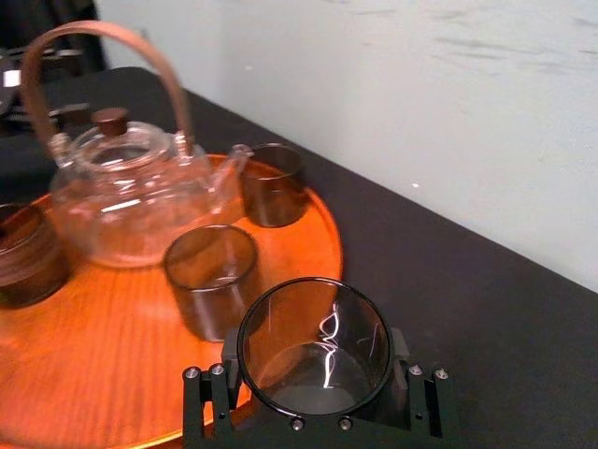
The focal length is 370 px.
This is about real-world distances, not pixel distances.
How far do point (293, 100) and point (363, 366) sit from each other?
39.9cm

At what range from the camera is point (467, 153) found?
13.90 inches

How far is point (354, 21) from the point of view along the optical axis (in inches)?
14.69

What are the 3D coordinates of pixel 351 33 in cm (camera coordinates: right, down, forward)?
(5.3, -20.6, 38.3)

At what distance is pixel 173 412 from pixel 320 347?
11.0cm

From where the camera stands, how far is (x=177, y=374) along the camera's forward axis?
25.2 centimetres

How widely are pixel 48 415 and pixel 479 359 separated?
0.29m

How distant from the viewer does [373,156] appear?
441mm

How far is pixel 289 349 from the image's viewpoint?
0.643 ft

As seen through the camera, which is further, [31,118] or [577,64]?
[31,118]

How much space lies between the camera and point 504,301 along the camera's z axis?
0.992 feet

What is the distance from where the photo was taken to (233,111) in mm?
627

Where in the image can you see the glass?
(314, 340)

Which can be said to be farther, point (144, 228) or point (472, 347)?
point (144, 228)

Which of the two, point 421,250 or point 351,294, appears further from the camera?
point 421,250

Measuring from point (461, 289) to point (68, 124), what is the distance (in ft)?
1.25

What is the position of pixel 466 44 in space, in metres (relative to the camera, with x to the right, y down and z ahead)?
(0.139, -0.156, 0.306)

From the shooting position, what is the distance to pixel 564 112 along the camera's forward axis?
28.0 cm
